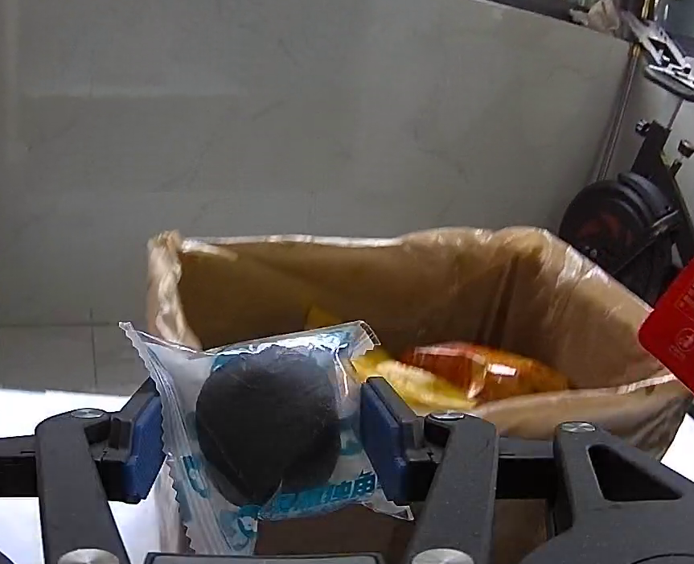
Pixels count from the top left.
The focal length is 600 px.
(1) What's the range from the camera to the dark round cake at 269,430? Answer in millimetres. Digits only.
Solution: 128
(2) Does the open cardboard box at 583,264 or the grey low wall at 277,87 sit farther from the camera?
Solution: grey low wall
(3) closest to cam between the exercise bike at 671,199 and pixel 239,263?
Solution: pixel 239,263
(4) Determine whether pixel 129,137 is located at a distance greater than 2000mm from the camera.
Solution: no
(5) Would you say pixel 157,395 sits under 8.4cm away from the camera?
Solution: no
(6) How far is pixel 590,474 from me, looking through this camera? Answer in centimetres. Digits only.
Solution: 8.4
